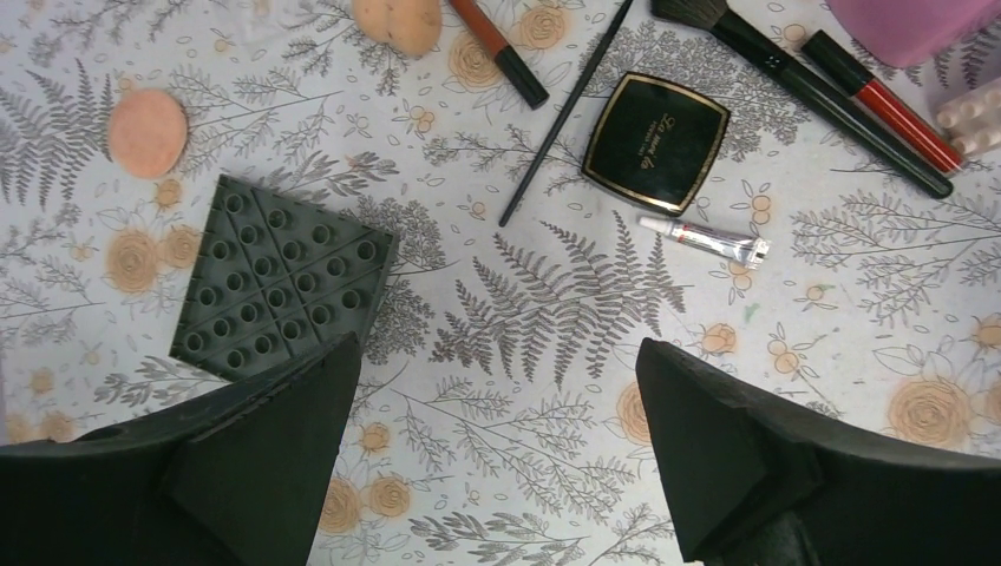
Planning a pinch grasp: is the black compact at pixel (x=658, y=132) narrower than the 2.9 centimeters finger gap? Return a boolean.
false

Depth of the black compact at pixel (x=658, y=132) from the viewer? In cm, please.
27.5

